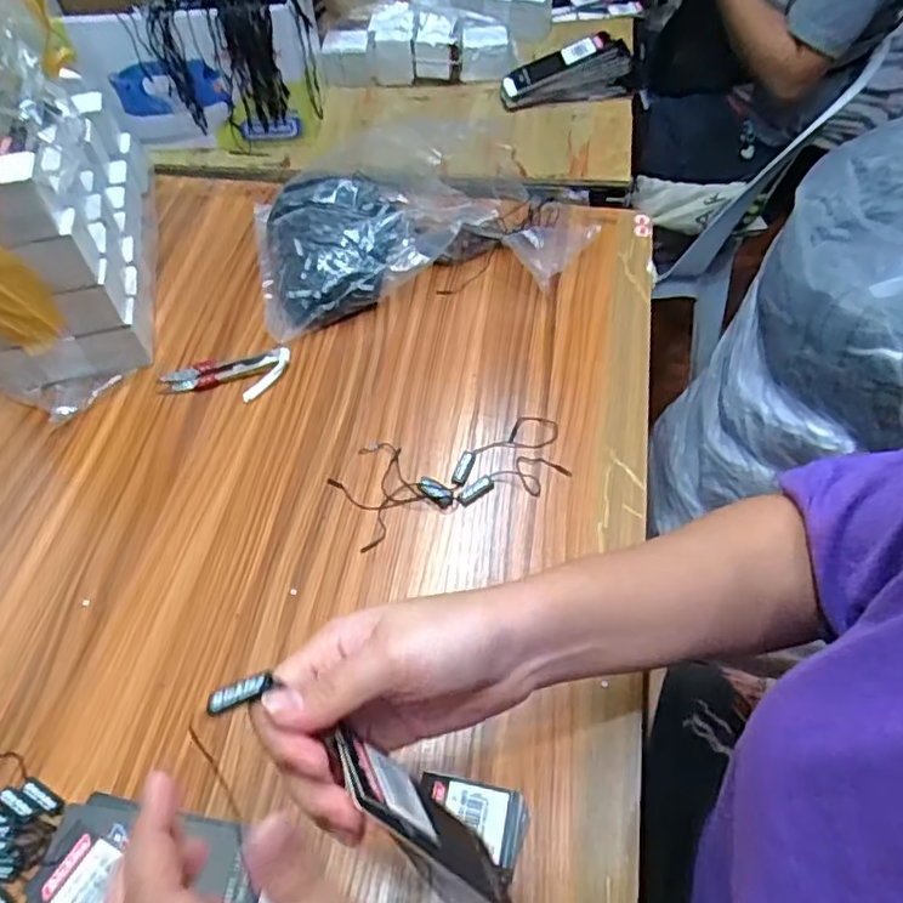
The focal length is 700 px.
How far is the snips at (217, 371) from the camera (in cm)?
56.9
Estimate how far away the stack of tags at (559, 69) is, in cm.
75.5
